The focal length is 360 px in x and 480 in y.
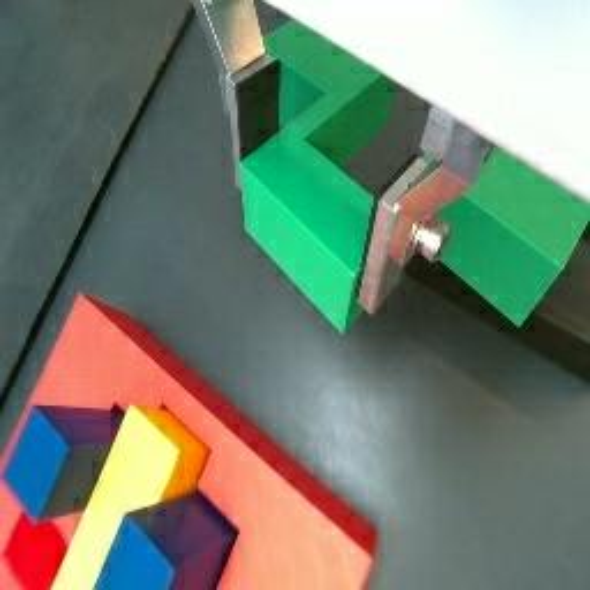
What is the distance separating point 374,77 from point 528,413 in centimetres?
17.3

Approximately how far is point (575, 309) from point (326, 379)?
0.152 m

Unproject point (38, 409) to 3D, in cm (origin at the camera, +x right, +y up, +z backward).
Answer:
(-12.5, -4.2, -17.8)

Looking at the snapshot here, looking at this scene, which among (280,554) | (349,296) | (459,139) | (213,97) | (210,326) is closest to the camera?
(459,139)

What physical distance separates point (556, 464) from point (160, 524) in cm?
21.4

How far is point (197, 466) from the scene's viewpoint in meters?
0.201

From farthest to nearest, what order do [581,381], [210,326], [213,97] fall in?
[213,97], [210,326], [581,381]

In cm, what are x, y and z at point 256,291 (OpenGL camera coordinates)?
(-2.4, 0.3, -27.8)

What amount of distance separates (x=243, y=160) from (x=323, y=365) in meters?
0.126

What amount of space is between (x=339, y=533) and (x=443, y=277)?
124 millimetres

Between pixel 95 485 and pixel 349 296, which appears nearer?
pixel 349 296

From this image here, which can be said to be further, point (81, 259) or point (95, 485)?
point (81, 259)

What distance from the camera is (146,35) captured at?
1.110 feet

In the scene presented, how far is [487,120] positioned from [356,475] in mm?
202

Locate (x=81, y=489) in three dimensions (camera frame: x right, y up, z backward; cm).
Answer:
(-10.7, -7.5, -18.5)

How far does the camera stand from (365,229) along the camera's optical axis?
14.9 cm

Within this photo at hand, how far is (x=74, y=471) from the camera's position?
176mm

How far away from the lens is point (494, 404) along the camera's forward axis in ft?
0.715

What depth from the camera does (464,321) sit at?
232 mm

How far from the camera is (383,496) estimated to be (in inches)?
8.85

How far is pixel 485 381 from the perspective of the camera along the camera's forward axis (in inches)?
8.74

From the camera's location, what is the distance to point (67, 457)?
0.557 ft

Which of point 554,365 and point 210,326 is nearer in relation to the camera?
point 554,365
